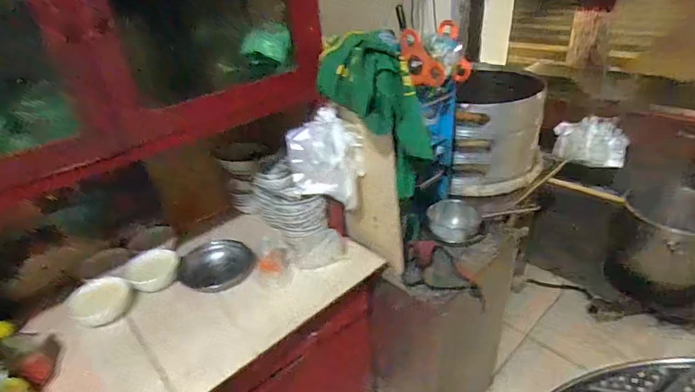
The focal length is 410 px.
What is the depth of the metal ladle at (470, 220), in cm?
134.6
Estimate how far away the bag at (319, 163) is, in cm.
108.5
